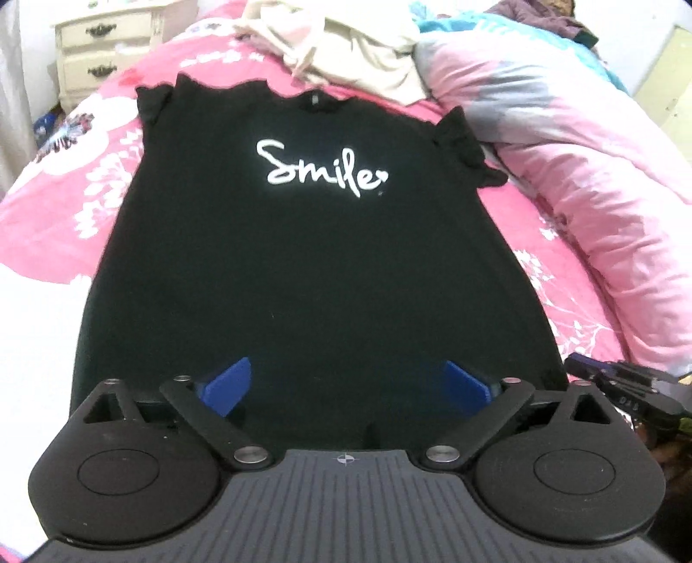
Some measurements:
(1) Would you say pixel x=588, y=186 is behind pixel x=215, y=269, depth-wise, from the camera's view?
Solution: Yep
(2) Tell me the distance between pixel x=264, y=108 and pixel x=239, y=95. (Unit: millimetres)
Solution: Taking depth into account, pixel x=264, y=108 and pixel x=239, y=95 are 52 millimeters apart.
(3) What's the camera depth reading for pixel x=83, y=194 (millimetres)?
Solution: Looking through the camera, pixel x=83, y=194 is about 248 millimeters away.
